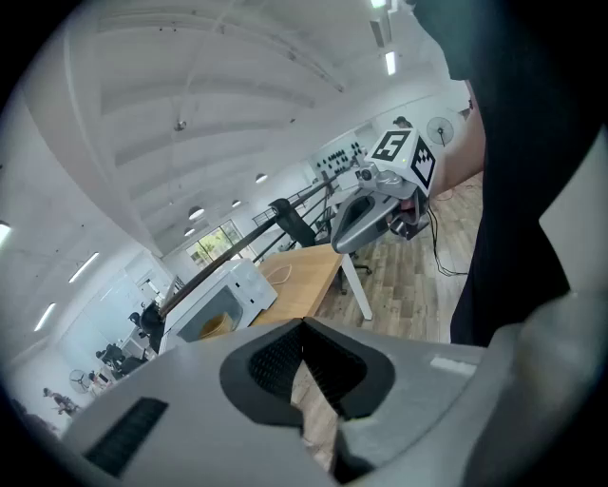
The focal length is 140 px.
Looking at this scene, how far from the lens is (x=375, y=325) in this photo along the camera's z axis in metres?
1.046

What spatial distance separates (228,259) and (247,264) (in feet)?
2.761

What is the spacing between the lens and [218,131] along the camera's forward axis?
2868mm

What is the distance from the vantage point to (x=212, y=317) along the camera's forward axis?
0.637 meters

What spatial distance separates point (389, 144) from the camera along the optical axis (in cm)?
15.5

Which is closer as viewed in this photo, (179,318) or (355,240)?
(355,240)

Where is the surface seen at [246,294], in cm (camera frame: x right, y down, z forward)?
(-26.9, 23.4, 61.7)

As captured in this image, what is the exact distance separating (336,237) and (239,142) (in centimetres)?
521.0

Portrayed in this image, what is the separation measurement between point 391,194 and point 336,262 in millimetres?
597

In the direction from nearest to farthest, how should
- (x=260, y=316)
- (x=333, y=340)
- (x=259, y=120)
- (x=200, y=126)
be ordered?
1. (x=333, y=340)
2. (x=260, y=316)
3. (x=200, y=126)
4. (x=259, y=120)

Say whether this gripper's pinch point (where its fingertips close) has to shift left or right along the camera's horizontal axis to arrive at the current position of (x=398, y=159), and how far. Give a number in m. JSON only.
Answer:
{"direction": "right", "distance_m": 0.104}

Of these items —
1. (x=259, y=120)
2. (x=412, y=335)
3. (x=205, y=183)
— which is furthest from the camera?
(x=205, y=183)

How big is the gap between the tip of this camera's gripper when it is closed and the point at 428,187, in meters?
0.198

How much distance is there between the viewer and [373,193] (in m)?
0.190

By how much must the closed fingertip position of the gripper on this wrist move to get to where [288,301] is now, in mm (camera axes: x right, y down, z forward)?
(-85, 221, 537)

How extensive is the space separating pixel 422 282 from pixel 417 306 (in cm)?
27.9

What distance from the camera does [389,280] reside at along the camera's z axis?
4.477 ft

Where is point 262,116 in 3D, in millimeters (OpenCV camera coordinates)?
(-1222, -3717, 3274)

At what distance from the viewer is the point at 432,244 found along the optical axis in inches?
54.04

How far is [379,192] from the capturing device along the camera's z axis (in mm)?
183

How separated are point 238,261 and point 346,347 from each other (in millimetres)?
670

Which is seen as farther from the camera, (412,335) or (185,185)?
(185,185)

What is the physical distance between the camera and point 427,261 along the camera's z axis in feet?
4.131

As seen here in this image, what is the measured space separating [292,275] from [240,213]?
559.1 centimetres

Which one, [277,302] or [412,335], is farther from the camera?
[412,335]

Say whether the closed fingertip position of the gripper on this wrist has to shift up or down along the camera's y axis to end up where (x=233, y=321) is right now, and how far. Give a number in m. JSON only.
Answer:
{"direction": "down", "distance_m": 0.326}

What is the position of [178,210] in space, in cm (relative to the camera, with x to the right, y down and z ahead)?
(-473.5, -124.8, 427.2)
